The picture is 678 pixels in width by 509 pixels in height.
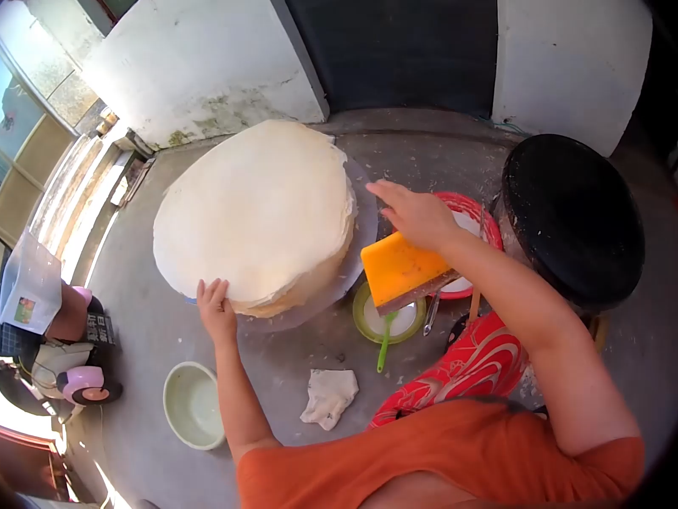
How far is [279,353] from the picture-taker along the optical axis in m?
0.881

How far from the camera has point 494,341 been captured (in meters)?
0.371

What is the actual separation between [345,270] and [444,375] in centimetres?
33.0

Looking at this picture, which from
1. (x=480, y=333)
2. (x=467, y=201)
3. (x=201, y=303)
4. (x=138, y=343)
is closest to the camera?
(x=480, y=333)

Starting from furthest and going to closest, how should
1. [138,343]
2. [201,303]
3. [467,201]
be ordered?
[138,343], [467,201], [201,303]

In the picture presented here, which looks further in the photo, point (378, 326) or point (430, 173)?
point (430, 173)

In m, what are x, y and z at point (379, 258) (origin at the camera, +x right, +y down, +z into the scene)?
(0.065, 0.006, 0.418)

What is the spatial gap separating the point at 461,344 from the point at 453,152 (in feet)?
3.128

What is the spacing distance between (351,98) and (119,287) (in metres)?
1.852

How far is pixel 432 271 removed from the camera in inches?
16.23

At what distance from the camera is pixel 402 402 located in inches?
17.98

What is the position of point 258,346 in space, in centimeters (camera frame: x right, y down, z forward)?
(-29.7, 34.7, 90.3)

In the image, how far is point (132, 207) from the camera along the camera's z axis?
5.296ft

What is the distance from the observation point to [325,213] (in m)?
0.549

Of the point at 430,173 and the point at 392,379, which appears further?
the point at 430,173

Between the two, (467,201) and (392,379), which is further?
(467,201)

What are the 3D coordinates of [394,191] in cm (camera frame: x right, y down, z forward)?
(7.8, -8.8, 35.6)

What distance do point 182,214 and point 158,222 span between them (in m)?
0.092

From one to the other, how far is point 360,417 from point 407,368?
0.219 m

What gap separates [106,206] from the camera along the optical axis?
1626 mm

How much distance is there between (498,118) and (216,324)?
1.403m

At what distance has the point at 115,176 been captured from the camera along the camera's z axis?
1.610 metres

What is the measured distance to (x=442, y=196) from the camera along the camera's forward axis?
0.872 metres
